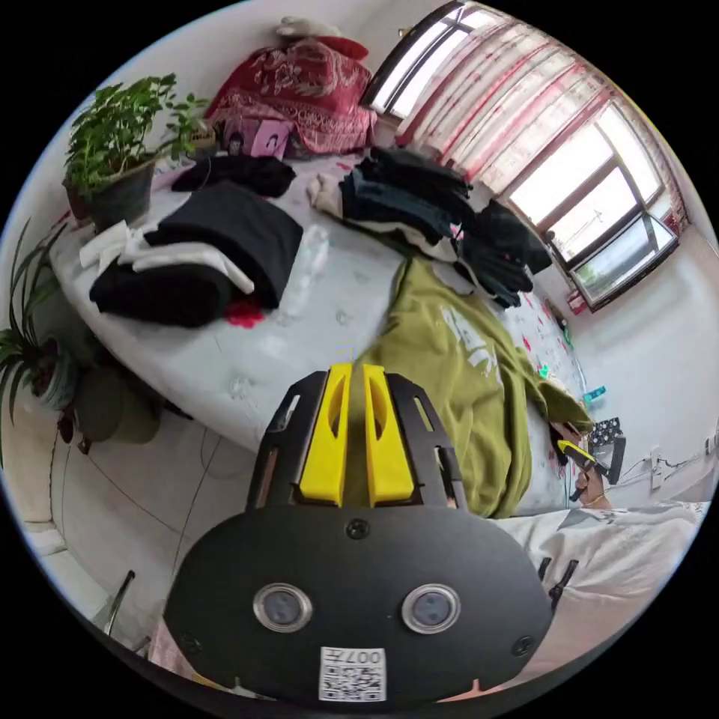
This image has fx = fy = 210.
How far does the spot at (317, 520) lie from the point of view of this shot?
Answer: 5 centimetres
What is the depth value of the spot at (357, 183)?
Answer: 56 centimetres
How far away does the spot at (499, 211) sit from the point where this was shot?
Answer: 69 centimetres
If you stretched a string from the spot at (337, 245) straight to the spot at (317, 520), how long would it be?
Answer: 68 centimetres
Is the spot at (337, 245) more in the foreground than the spot at (228, 351)?
Answer: no
